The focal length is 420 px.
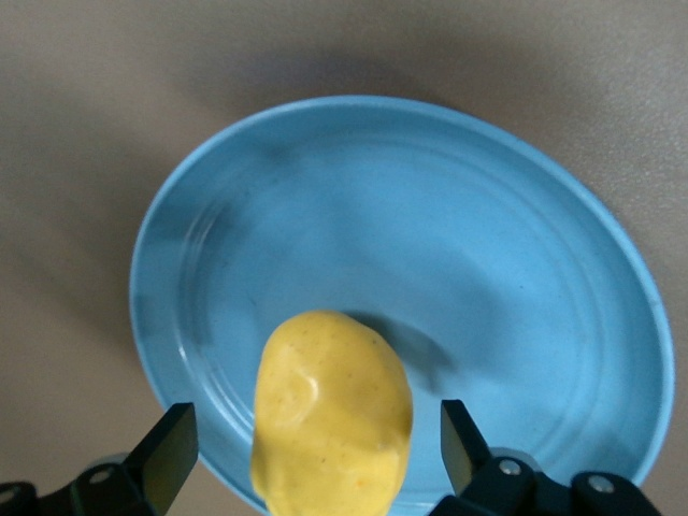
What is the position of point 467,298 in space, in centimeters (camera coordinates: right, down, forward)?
(4.4, 1.4, 15.3)

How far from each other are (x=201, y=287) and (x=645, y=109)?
173 millimetres

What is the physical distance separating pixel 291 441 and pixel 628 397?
0.11 m

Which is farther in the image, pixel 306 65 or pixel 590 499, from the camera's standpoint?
pixel 306 65

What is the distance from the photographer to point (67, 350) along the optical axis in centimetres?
24.5

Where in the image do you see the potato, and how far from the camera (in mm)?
(334, 413), 135 mm

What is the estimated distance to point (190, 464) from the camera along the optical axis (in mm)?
144

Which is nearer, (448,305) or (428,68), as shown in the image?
(428,68)

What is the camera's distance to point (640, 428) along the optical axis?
13.2 centimetres

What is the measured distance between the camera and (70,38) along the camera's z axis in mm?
171

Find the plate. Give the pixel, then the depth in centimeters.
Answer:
(484, 270), 14.8 centimeters

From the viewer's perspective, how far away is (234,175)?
15.3 centimetres

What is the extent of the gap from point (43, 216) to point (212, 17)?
14.0cm

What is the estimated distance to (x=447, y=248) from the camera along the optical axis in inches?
5.87

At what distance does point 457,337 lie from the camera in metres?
0.16

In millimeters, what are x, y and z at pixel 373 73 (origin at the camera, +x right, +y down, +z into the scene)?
(9, -63, 141)

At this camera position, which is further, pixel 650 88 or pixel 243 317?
pixel 243 317

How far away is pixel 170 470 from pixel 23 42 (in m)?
0.19

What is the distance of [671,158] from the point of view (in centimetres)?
12.5
